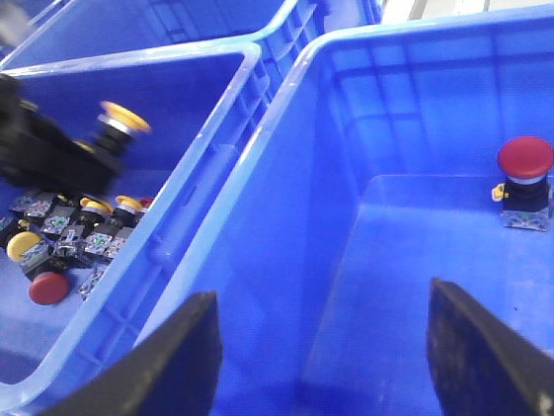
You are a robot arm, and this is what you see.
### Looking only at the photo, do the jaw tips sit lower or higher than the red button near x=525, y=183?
lower

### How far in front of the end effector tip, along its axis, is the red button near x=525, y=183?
about 8.6 in

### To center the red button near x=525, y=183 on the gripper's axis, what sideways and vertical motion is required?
5.8 in to the right, then 1.7 in down

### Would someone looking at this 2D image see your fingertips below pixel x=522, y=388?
no

